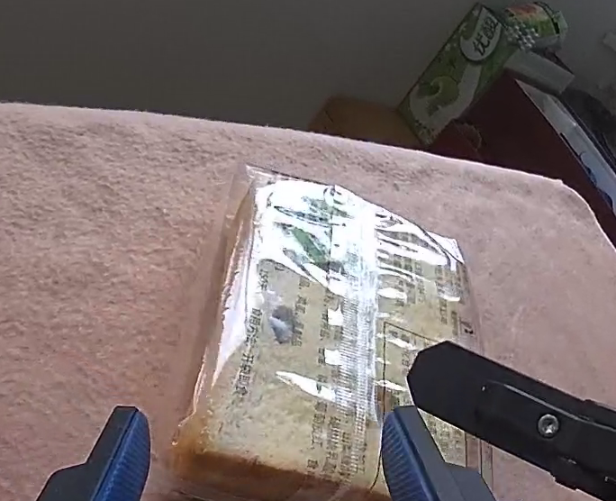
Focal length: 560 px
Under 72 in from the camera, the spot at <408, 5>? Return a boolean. True
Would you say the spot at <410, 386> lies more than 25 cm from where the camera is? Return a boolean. False
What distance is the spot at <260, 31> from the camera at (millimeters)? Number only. 703
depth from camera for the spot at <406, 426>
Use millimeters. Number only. 108
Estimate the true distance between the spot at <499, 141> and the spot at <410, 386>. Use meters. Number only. 0.732
